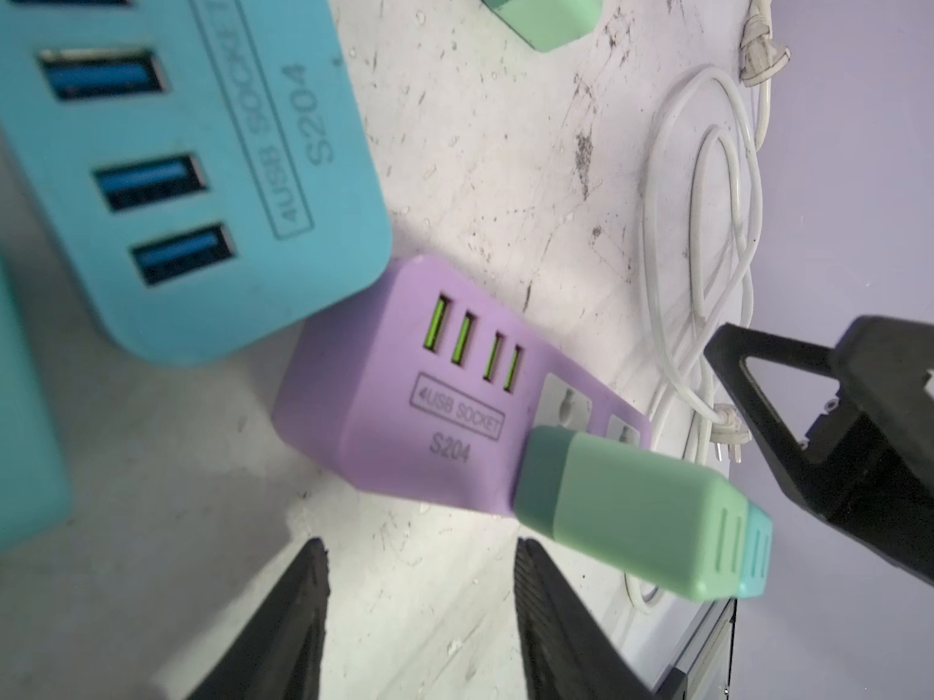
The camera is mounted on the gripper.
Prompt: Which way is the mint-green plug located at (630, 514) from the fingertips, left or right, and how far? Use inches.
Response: Looks like 1.8 in to the right.

